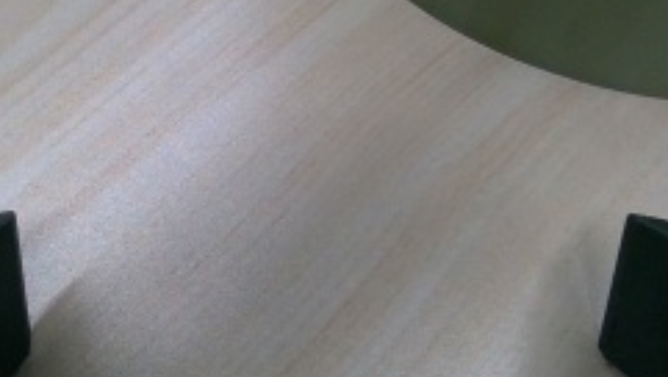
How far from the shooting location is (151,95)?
0.376 feet

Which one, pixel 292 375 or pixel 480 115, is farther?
pixel 480 115

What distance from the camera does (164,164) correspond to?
0.11 meters

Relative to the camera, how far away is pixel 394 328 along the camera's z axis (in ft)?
0.33

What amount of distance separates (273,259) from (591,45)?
0.231 ft

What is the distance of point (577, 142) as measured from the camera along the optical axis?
12.0 cm

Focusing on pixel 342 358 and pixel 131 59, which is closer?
pixel 342 358

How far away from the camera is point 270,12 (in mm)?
127

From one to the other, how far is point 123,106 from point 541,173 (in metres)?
0.08

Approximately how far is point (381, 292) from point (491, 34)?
0.191 feet

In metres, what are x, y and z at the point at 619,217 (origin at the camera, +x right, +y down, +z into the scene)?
(0.050, 0.005, 0.113)

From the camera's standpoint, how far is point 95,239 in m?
0.10

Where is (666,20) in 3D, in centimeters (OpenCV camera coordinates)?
(5.4, -2.8, 10.6)

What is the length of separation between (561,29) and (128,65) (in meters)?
0.08

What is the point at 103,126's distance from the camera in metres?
0.11

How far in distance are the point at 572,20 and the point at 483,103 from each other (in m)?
0.02

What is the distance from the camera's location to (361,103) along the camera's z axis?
0.12 metres

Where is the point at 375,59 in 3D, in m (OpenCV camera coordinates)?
(0.008, -0.026, 0.124)

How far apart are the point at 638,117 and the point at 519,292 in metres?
0.05

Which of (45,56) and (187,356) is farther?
(45,56)

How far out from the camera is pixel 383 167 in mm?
113
